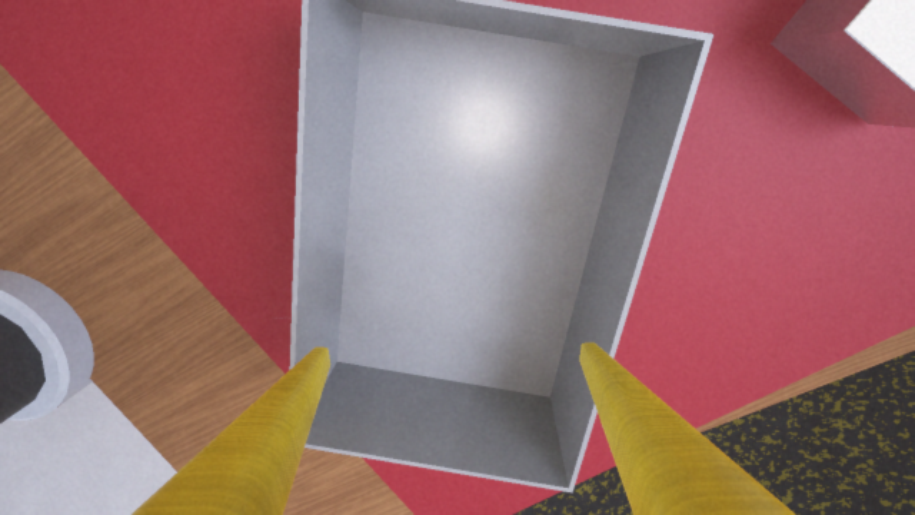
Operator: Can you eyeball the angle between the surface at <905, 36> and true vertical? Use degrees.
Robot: 90
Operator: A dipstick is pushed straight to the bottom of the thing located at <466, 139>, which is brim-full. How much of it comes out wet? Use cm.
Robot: 6.5
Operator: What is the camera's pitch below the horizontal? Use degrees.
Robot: 70
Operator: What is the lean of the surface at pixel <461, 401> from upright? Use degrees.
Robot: 0
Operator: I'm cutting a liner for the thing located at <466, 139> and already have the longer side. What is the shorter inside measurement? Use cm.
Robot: 12.4
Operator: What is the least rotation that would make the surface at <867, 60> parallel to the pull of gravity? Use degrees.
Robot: 1
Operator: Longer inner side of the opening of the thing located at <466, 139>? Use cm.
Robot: 18.1
